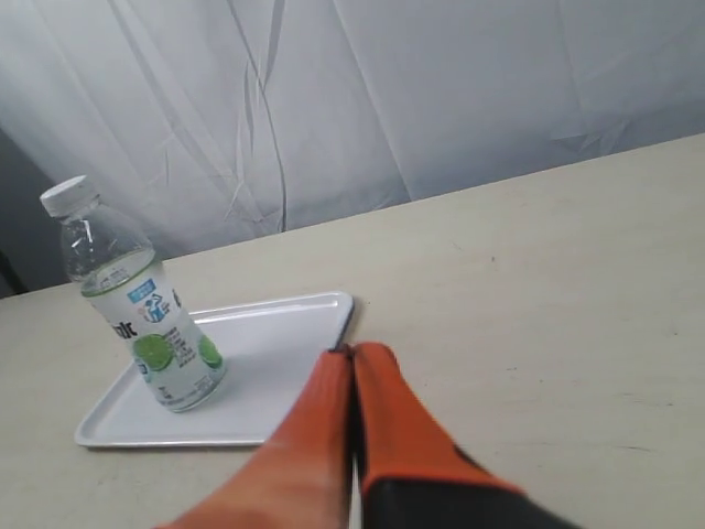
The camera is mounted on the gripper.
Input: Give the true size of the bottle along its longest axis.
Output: 22.8 cm
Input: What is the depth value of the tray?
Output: 53.4 cm
